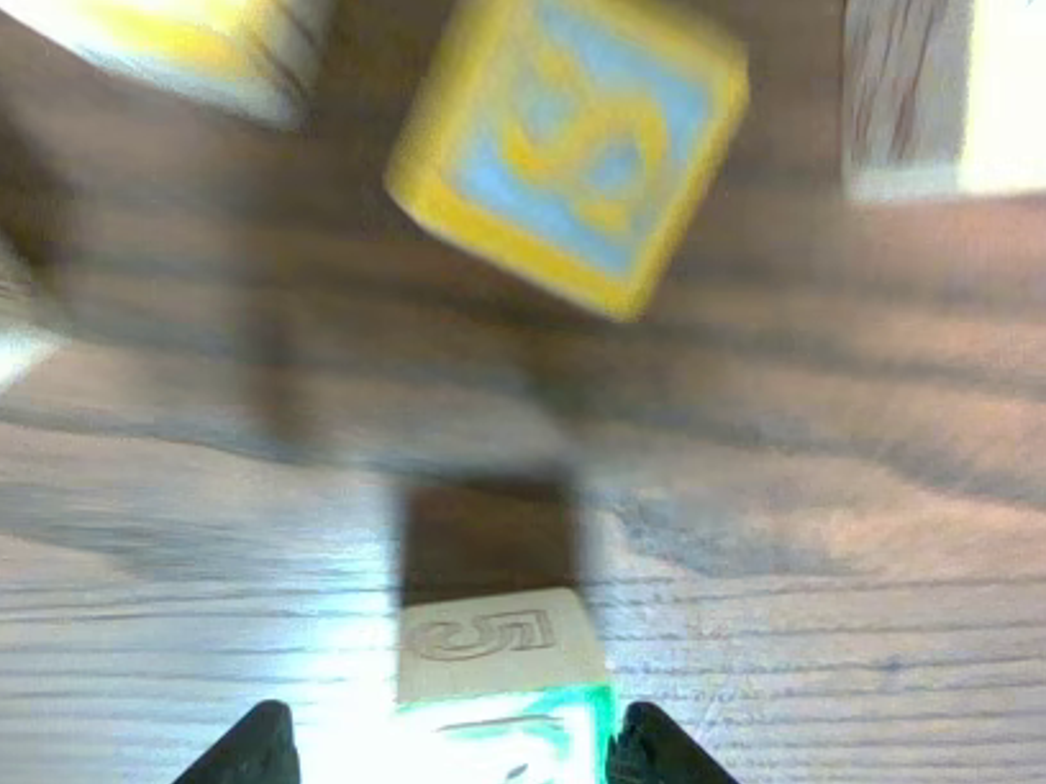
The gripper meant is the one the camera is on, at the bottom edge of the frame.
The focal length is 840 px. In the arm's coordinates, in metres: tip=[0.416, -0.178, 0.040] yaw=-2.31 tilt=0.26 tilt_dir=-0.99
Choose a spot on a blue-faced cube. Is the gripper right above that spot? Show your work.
Blue-faced cube: pixel (501, 685)
Spot straight below the gripper: (433, 697)
Gap right in the image ≈ 0.009 m
Gap up in the image ≈ 0.000 m
Image right, in the arm's axes = (cos(yaw), sin(yaw)) = (cos(-2.31), sin(-2.31)) = (-0.674, -0.739)
Image up, in the arm's axes = (-sin(yaw), cos(yaw)) = (0.739, -0.674)
Move = gap right × image right + gap up × image up = 0.009 × (-0.674, -0.739) + 0.000 × (0.739, -0.674) = (-0.006, -0.007) m
Target = tip + move = (0.416, -0.178) + (-0.006, -0.007) = (0.410, -0.185) m
Distance to move = √((-0.006)² + (-0.007)²) = 0.009 m
Lined up (within 0.02 m)? 0.009 < 0.02, so yes
